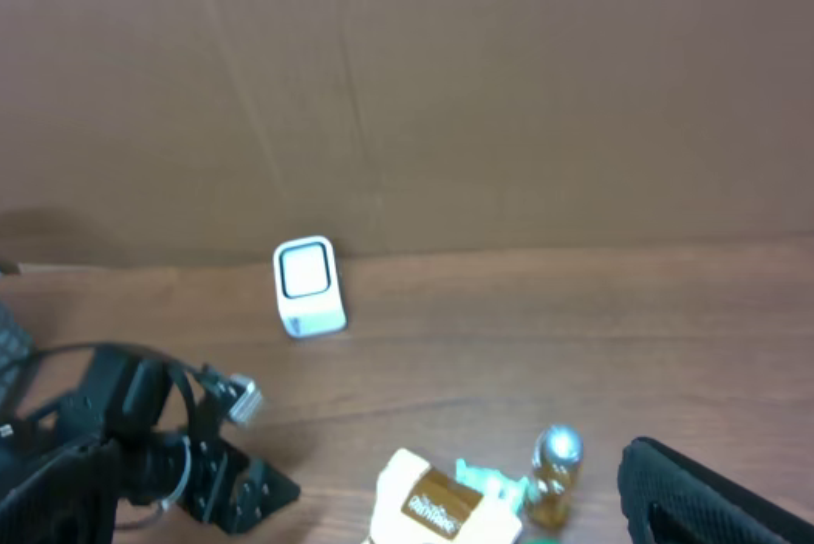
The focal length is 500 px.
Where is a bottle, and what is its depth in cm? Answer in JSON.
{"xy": [559, 451], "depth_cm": 42.6}
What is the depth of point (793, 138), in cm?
60.4
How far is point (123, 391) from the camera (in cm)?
40.3
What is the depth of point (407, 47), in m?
0.569
